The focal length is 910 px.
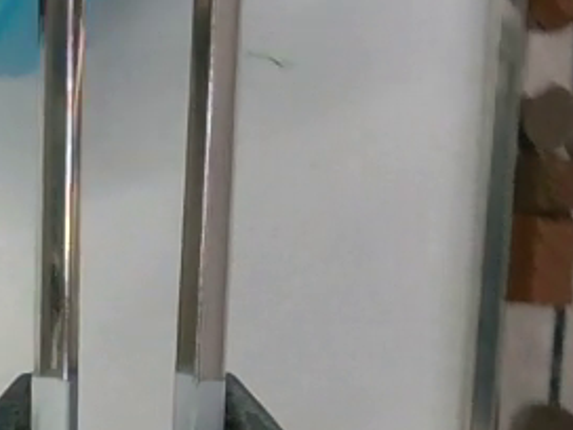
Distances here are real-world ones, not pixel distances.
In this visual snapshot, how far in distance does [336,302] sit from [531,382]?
90 millimetres

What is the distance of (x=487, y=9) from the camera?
376 millimetres

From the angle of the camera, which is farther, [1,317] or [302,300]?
[302,300]

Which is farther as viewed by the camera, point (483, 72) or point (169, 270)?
point (483, 72)

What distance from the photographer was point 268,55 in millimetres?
347

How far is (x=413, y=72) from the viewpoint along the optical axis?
36.6 centimetres

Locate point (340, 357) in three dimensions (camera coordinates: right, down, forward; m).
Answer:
(0.019, 0.055, 0.355)

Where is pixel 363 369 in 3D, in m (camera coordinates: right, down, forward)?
(0.028, 0.060, 0.358)

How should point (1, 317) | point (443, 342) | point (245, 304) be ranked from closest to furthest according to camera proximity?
1. point (1, 317)
2. point (245, 304)
3. point (443, 342)

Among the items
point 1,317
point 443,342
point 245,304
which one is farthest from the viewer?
point 443,342

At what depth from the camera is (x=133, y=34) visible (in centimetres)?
33.1

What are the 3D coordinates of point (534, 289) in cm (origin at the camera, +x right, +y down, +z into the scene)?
(9.2, 2.9, 36.5)

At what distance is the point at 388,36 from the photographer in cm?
36.3

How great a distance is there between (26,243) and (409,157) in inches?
5.91

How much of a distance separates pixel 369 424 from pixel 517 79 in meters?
0.145

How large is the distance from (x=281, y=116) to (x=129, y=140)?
58 mm

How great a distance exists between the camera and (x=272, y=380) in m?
0.346

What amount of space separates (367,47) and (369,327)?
0.107 meters

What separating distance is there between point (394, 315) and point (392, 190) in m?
0.048

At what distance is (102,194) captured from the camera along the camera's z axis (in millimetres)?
326

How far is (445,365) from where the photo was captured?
0.369m

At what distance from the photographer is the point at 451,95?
37.1 centimetres

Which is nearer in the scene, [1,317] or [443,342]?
[1,317]
